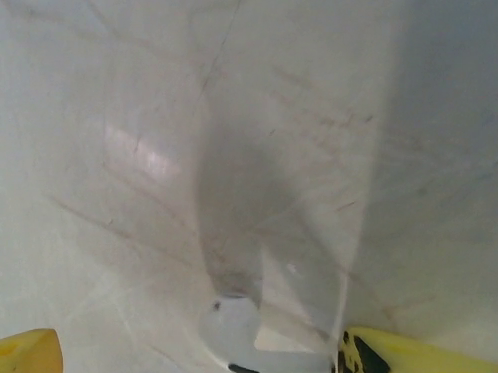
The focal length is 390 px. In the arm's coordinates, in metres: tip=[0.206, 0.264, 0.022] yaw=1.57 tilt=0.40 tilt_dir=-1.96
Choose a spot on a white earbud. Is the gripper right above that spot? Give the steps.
White earbud: at (231, 334)
Spot straight below the gripper: (216, 320)
Error right in the picture: about 0.004 m
Error up in the picture: about -0.004 m
Picture right, in the arm's axes = (cos(yaw), sin(yaw)) = (cos(1.57), sin(1.57)) = (0.001, 1.000)
Picture up, in the arm's axes = (-sin(yaw), cos(yaw)) = (-1.000, 0.001)
Move = error right * picture right + error up * picture up = 0.004 * (0.001, 1.000) + (-0.004) * (-1.000, 0.001) = (0.004, 0.004) m
New position = tip + move = (0.206, 0.264) + (0.004, 0.004) = (0.210, 0.268) m
Length of the move = sqrt(0.004^2 + 0.004^2) = 0.006 m
Lined up (within 0.02 m)? 0.006 < 0.02, so yes
